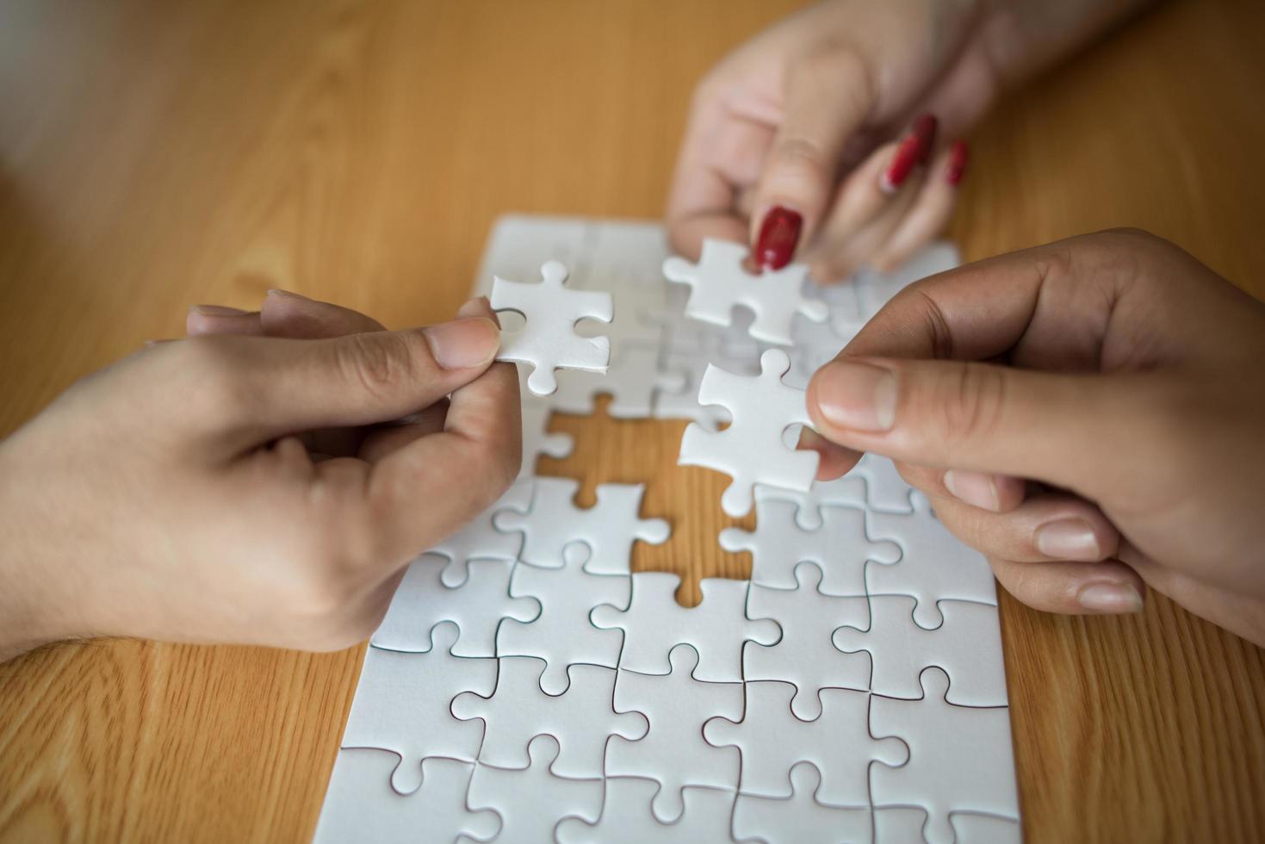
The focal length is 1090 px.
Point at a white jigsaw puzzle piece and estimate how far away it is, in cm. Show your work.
Position in the image: (805, 741)
Edge pixels: (703, 727), (906, 757)
Size in pixels = sqrt((906 - 703)**2 + (757 - 727)**2) = 205 px
Real size ~ 3.6 cm
Distance from the camera = focal length * real size / size in pixels = 1090 * 3.6 / 205 = 19.1 cm
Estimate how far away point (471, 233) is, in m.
0.27
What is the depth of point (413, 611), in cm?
20.7
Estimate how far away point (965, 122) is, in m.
0.28
